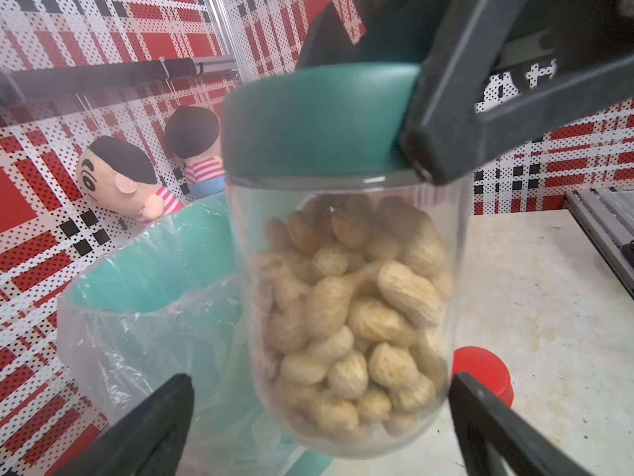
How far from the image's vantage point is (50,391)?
40.8cm

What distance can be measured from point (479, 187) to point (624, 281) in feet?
1.071

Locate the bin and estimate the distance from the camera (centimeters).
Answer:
[148,268], 30.6 centimeters

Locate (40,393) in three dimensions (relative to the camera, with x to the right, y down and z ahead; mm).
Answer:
(-408, 214, 398)

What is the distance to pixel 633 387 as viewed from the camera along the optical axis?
0.926 feet

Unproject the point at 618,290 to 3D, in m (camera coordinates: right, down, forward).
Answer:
(0.426, 0.069, 0.374)

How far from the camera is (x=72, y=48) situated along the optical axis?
1.376 ft

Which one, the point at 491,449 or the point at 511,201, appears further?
the point at 511,201

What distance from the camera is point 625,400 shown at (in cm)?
27.6

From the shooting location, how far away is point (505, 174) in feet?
2.029

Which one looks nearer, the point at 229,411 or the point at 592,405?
the point at 229,411

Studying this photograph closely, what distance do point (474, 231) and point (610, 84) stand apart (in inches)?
23.04

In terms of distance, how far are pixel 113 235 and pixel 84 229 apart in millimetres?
44

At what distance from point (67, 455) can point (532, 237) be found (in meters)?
0.868

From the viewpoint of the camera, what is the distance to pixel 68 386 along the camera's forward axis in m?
0.428

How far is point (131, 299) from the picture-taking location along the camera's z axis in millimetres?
282

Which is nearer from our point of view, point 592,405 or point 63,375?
point 592,405

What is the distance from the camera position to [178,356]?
16.4 cm
